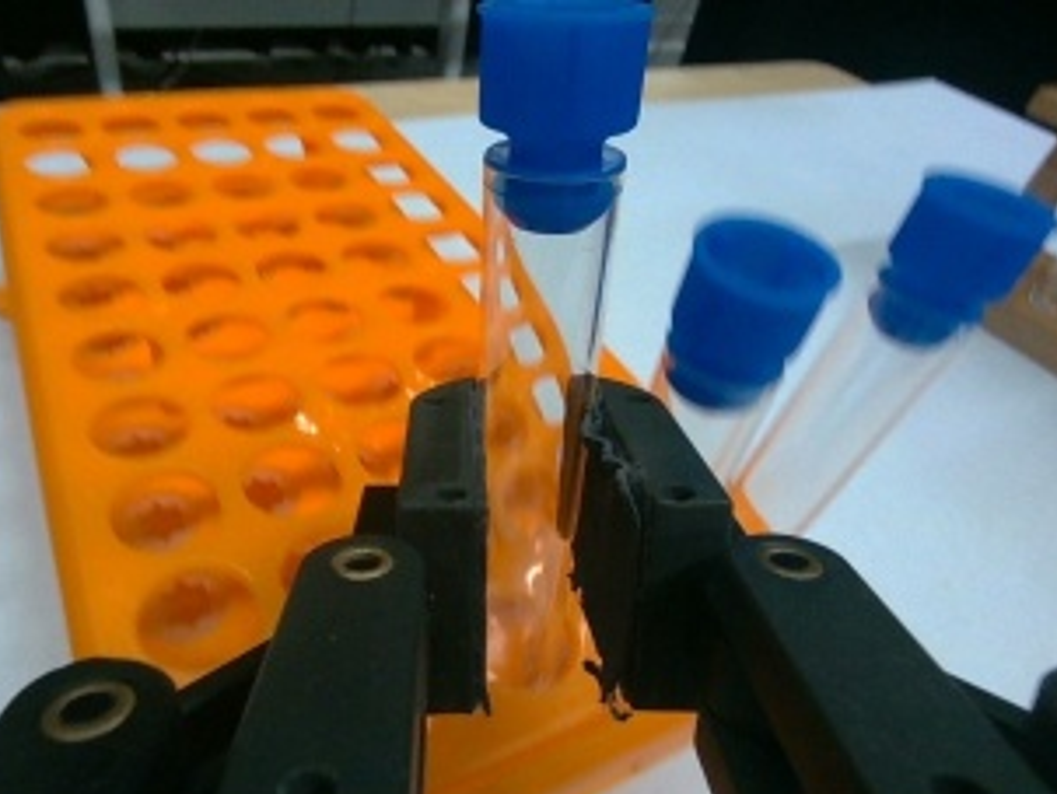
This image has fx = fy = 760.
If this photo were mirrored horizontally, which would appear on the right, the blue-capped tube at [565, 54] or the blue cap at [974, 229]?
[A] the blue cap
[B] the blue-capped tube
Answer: B
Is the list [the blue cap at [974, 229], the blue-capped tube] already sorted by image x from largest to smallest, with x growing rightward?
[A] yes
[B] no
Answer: A
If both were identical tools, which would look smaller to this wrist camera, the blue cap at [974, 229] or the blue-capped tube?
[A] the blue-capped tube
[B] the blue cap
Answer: B
